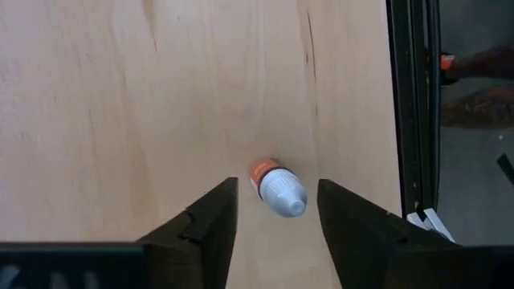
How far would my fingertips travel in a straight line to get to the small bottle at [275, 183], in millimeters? About 6 millimeters.
